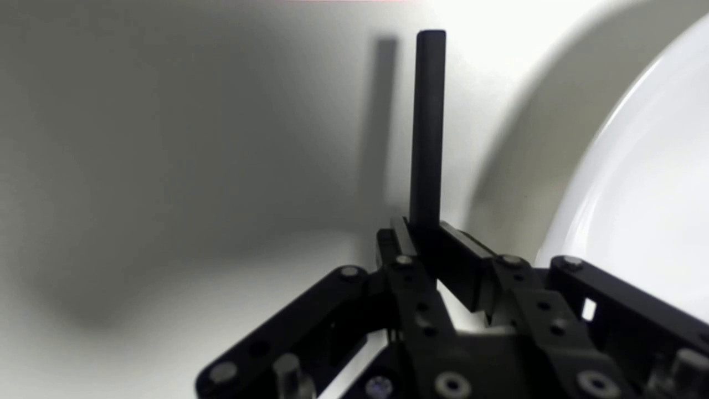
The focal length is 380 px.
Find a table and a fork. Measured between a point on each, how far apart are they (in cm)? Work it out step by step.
Table: at (99, 354), depth ~ 19.4 cm
Fork: at (427, 128), depth ~ 14.4 cm
Difference across the image ~ 19.0 cm
Depth difference = 19.4 - 14.4 = 5.0 cm
Distance = sqrt(difference across the image**2 + depth difference**2) = sqrt(19.0**2 + 5.0**2) = 19.6 cm
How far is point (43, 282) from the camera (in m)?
0.176
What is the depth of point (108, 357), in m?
0.195
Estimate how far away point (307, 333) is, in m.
0.094
